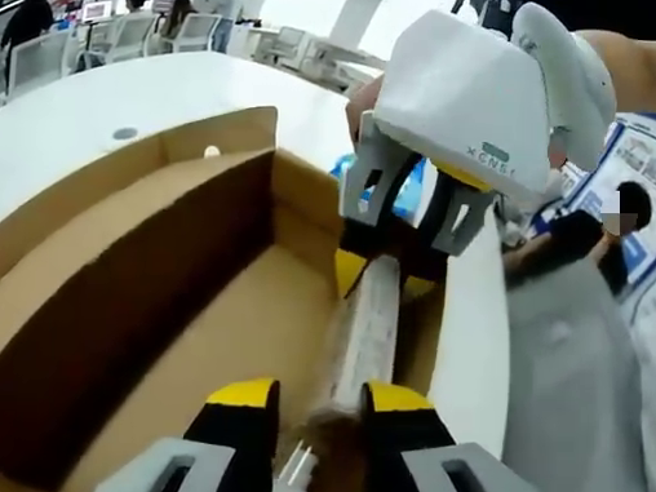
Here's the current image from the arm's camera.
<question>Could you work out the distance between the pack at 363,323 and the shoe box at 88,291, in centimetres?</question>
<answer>~14.3cm</answer>
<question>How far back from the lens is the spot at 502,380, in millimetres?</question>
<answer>~238mm</answer>
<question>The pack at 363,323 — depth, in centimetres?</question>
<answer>~14.5cm</answer>
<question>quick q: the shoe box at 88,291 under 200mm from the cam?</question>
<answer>yes</answer>
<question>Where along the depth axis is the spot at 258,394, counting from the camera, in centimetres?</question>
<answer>~8.6cm</answer>
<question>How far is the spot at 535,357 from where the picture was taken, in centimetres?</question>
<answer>~25.2cm</answer>
